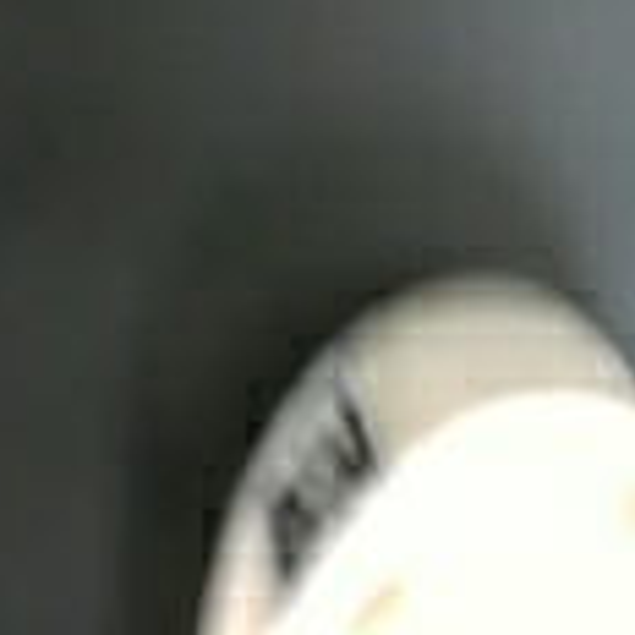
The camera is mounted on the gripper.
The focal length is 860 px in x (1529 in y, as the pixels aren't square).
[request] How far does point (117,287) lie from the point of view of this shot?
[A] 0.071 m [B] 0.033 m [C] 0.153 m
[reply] [C] 0.153 m
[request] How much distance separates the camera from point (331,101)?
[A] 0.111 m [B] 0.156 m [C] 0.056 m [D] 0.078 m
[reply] [B] 0.156 m
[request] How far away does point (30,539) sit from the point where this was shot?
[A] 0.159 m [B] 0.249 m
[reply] [A] 0.159 m
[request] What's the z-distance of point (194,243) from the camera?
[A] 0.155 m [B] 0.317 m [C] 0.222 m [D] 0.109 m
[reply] [A] 0.155 m
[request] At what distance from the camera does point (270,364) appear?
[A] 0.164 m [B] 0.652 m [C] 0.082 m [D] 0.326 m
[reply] [A] 0.164 m
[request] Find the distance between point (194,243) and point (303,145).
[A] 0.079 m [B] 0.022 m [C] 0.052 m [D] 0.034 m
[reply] [B] 0.022 m
